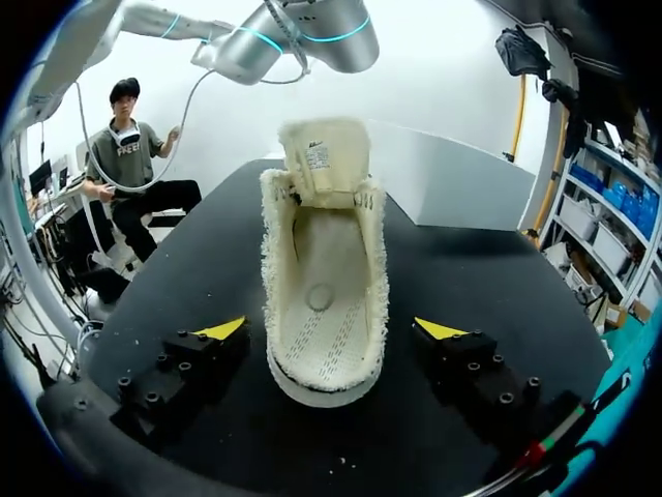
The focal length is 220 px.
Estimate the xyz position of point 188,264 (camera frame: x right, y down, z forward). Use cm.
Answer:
(-16.0, 2.0, 20.6)

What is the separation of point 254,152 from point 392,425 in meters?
1.671

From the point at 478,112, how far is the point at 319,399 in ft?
6.308

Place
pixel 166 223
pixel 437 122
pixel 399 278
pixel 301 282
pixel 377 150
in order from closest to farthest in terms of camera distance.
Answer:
pixel 301 282 < pixel 399 278 < pixel 377 150 < pixel 437 122 < pixel 166 223

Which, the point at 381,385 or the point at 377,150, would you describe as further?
the point at 377,150

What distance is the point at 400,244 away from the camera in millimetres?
275

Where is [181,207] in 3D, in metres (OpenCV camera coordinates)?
(-0.949, -0.247, 1.124)

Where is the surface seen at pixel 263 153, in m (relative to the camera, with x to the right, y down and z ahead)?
(-0.503, -0.682, 1.442)

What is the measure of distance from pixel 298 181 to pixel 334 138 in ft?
0.177

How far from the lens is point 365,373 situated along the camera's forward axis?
0.091 metres

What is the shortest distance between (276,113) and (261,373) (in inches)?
61.62

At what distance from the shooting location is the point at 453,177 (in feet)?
0.930

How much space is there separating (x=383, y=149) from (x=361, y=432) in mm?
491

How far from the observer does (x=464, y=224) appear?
336mm

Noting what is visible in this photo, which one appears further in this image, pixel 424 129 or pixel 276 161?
pixel 424 129

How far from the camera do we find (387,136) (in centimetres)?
41.3

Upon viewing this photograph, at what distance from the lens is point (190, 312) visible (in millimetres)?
156

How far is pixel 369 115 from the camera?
1301 millimetres

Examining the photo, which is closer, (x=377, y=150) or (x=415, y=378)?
(x=415, y=378)

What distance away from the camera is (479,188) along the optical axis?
11.69 inches

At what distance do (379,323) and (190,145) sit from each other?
6.079ft

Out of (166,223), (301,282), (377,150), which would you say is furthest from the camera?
(166,223)

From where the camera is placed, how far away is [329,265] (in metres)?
0.211
